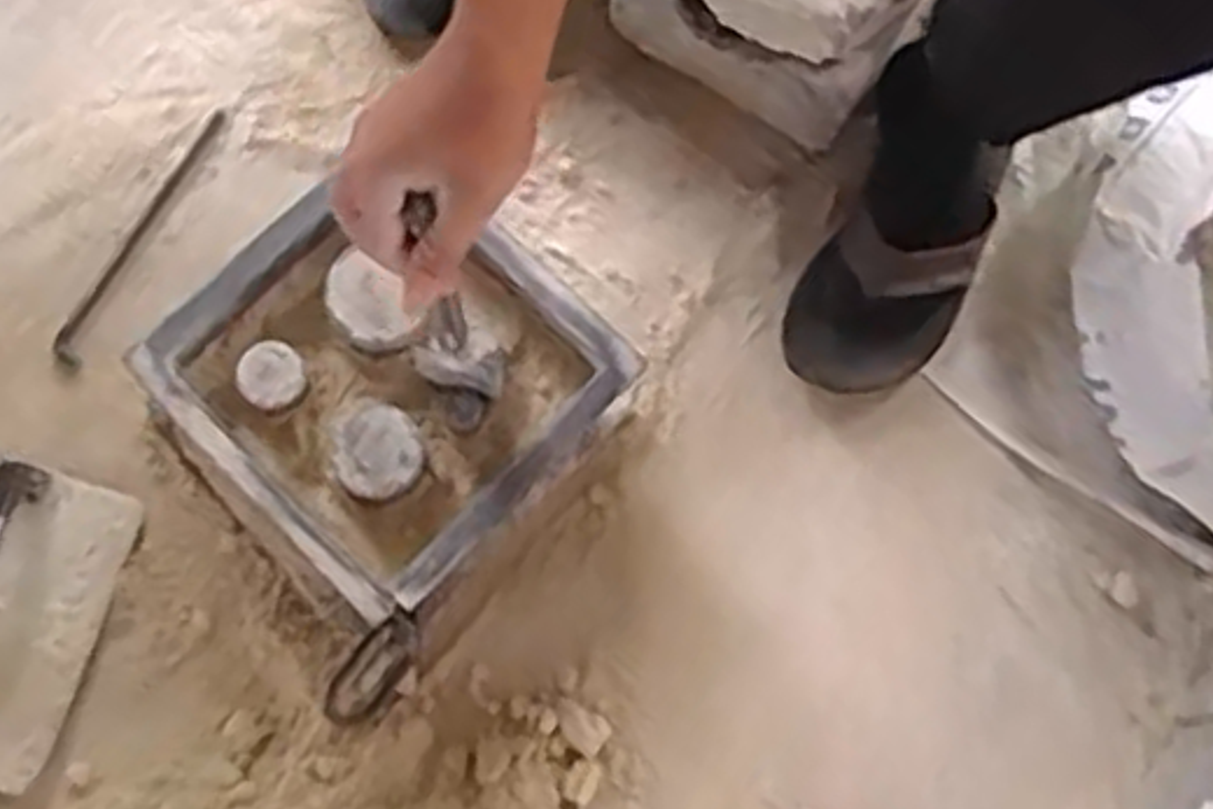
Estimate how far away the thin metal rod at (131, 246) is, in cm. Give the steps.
Opposite edges: (215, 109), (59, 367)
Physical span ≈ 23.3 cm
Span in pixels = √((215 - 59)² + (367 - 109)²) = 301 px
Focal length ≈ 1370 px
Depth = focal length · physical span / span in pixels = 1370 · 23.3 / 301 = 106.0 cm
